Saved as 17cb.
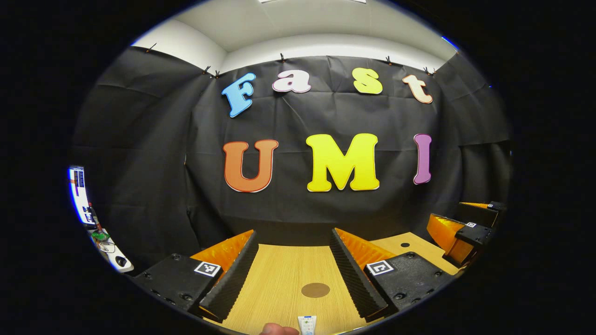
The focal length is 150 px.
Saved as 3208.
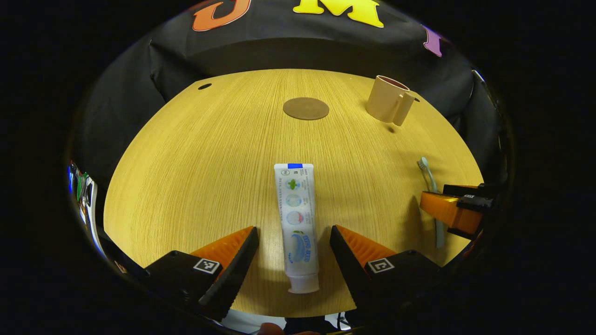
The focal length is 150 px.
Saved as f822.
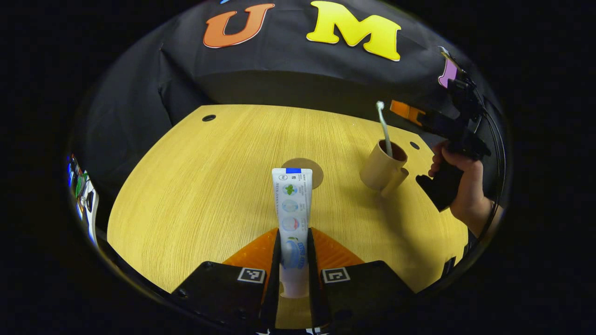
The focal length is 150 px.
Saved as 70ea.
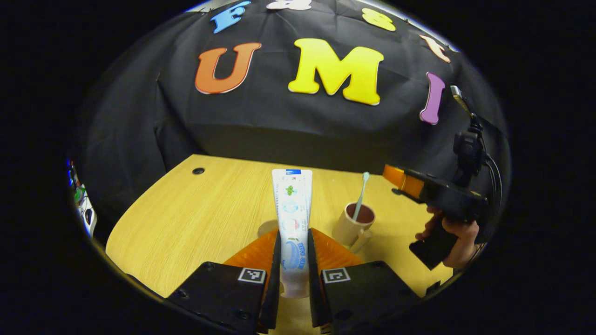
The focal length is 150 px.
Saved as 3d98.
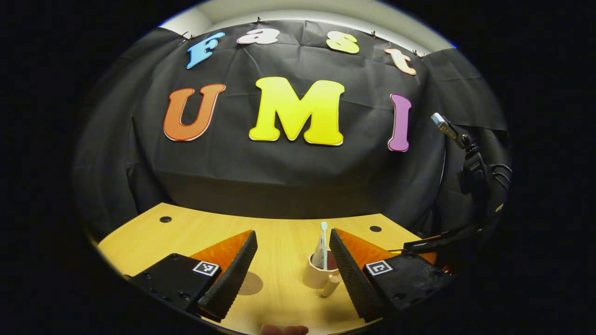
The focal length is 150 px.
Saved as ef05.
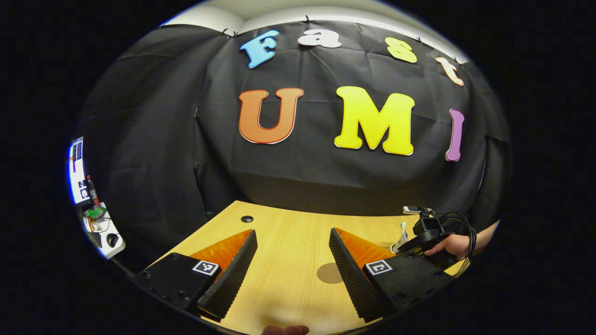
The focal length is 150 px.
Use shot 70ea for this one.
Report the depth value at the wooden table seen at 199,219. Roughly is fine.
About 30 cm.
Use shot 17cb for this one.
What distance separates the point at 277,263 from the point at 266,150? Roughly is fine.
About 59 cm.
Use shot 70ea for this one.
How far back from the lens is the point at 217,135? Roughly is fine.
About 54 cm.
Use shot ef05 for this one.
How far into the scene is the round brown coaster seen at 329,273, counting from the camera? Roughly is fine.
About 30 cm.
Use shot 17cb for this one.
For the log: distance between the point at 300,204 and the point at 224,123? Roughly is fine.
About 67 cm.
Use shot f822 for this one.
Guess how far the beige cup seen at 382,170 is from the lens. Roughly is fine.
About 26 cm.
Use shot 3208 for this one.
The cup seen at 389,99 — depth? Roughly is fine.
About 21 cm.
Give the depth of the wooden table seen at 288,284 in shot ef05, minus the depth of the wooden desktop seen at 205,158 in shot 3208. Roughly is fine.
7 cm.
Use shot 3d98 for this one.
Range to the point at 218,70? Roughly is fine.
About 46 cm.
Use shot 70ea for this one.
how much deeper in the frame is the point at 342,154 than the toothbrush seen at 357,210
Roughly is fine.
About 30 cm.
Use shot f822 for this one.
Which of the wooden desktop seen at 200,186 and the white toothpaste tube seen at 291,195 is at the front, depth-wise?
The white toothpaste tube.
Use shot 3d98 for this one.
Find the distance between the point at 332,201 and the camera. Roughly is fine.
About 58 cm.
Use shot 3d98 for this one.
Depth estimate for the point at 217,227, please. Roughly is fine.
About 42 cm.
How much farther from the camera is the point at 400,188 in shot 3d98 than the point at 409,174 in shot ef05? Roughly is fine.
9 cm.
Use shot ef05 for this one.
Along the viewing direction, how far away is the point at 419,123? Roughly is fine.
About 46 cm.
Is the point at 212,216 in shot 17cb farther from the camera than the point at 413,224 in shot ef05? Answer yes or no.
Yes.
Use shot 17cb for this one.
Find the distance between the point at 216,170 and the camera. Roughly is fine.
About 72 cm.
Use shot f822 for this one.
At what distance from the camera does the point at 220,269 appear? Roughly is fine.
About 6 cm.
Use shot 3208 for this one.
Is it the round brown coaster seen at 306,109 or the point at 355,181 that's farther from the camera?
The round brown coaster seen at 306,109.
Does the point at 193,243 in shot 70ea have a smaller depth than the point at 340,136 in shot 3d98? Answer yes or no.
Yes.
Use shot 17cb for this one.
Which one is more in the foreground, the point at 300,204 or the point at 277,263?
The point at 277,263.
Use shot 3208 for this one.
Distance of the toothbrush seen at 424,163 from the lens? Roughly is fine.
About 18 cm.
